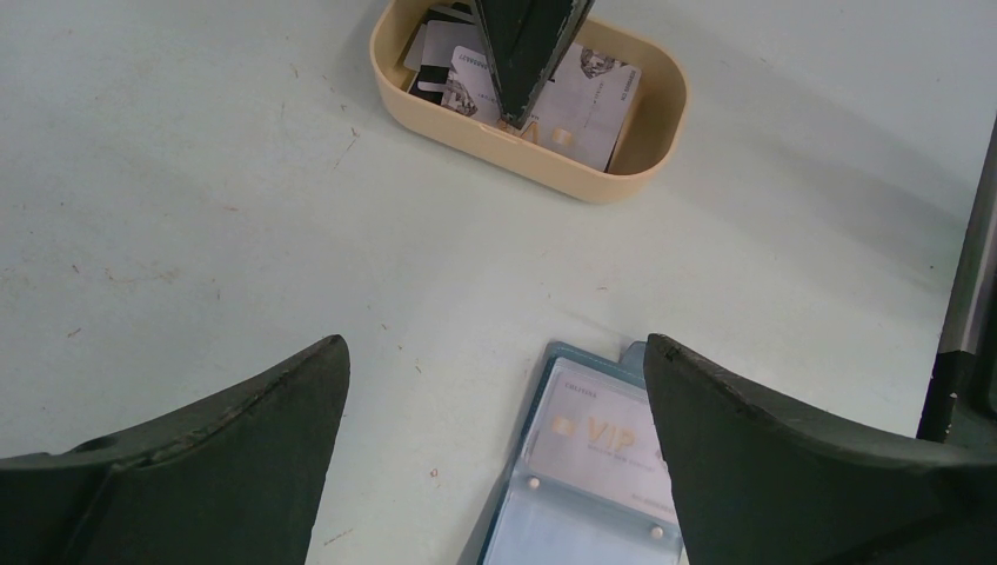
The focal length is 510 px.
Hand placement for shoving the white credit card at [593, 450] away from the gripper: left or right side of it, from the camera's view? Return JSON.
Answer:
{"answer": "left"}
Would taping a card over the left half of the image leave the beige tray at [653, 126] mostly uncovered? Return JSON.
Answer:
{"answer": "yes"}
If you cut the picture in two and binned the half without the part of the beige tray at [653, 126], which half, left or right, did you bin? Return JSON.
Answer:
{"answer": "left"}
